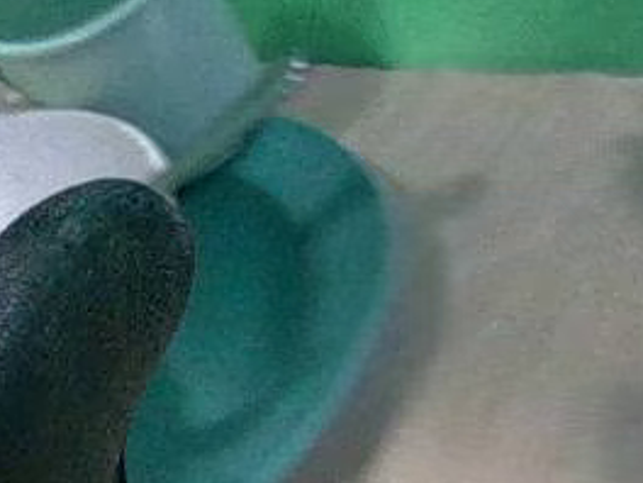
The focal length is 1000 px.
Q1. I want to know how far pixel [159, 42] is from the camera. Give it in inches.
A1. 12.0 inches

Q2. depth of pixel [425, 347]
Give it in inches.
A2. 11.5 inches

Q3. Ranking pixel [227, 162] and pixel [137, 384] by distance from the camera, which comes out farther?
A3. pixel [227, 162]

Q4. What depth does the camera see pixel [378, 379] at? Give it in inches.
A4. 11.3 inches

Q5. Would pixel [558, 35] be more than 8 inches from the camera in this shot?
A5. yes

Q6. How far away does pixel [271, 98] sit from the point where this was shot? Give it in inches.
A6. 12.3 inches

